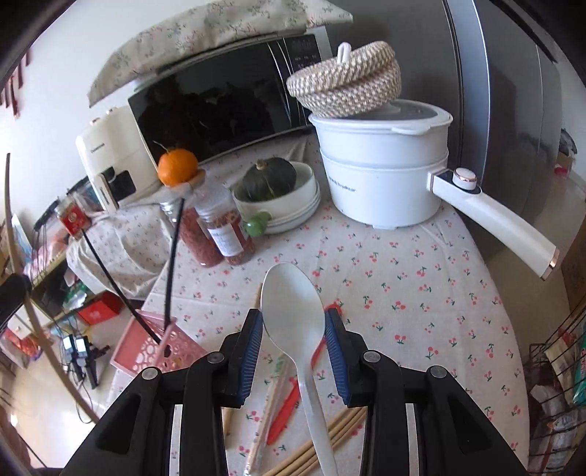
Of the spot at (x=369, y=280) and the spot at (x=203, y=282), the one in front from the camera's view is the spot at (x=369, y=280).
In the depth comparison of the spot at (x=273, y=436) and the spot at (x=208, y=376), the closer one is the spot at (x=208, y=376).
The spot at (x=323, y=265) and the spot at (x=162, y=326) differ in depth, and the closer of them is the spot at (x=162, y=326).
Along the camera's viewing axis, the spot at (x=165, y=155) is 14 inches out.
